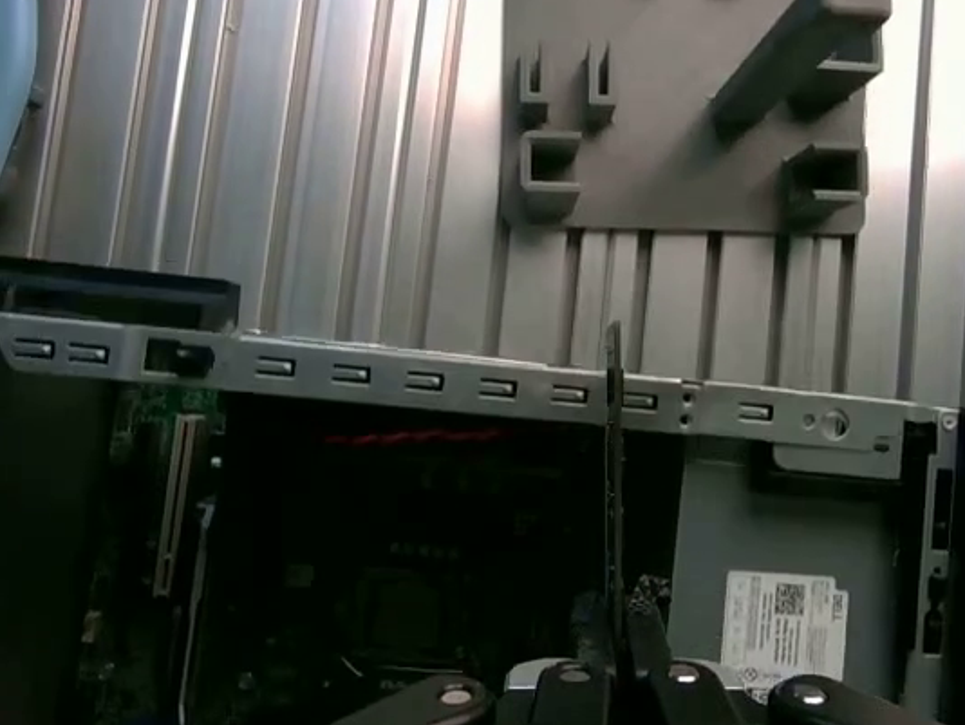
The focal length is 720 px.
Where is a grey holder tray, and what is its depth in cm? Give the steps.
Location: (693, 44)
Endpoints: (505, 54), (881, 61)
Size in pixels = sqrt((881 - 505)^2 + (61 - 54)^2) = 376 px
True size: about 20.1 cm
Distance = focal length * true size / size in pixels = 720 * 20.1 / 376 = 38.5 cm
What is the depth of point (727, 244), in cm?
40.4
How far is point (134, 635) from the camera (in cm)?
34.7
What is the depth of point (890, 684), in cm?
24.0
